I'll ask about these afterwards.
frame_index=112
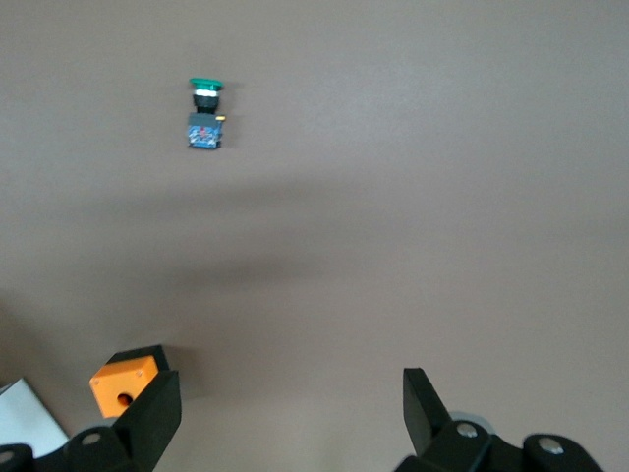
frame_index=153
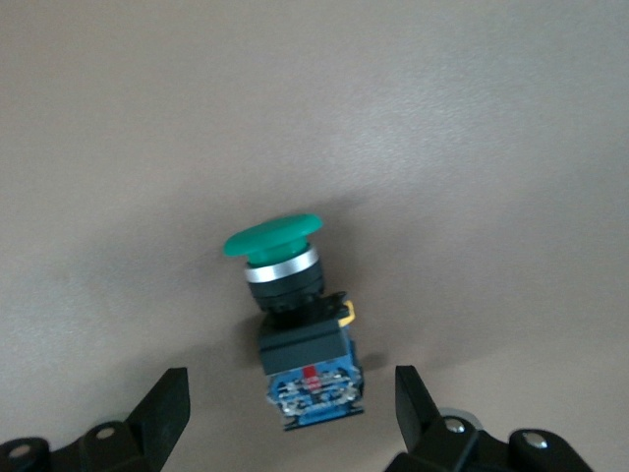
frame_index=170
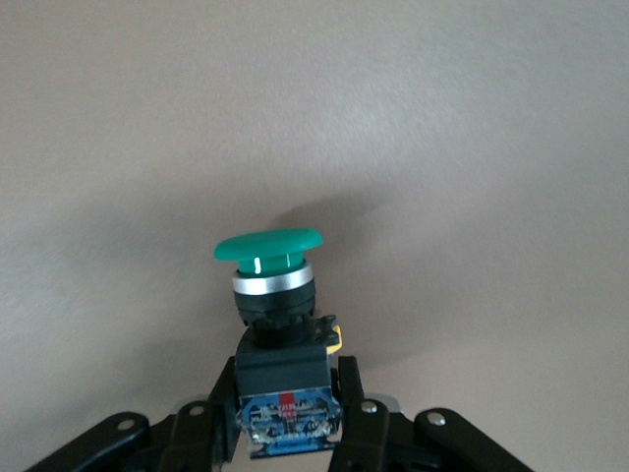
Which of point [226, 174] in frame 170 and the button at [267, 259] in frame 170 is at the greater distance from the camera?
point [226, 174] in frame 170
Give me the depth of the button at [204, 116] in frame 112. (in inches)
17.6
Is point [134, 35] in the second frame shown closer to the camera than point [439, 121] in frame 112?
yep
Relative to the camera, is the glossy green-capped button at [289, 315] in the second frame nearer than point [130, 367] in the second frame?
yep
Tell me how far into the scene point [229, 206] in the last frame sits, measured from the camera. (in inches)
6.5
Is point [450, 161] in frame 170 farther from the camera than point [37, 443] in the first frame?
nope
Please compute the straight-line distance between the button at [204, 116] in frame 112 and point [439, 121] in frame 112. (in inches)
11.3
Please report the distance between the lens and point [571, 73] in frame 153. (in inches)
6.1
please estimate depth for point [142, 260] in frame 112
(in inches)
20.2
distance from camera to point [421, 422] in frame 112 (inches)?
4.9
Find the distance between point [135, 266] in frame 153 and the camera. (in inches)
6.7
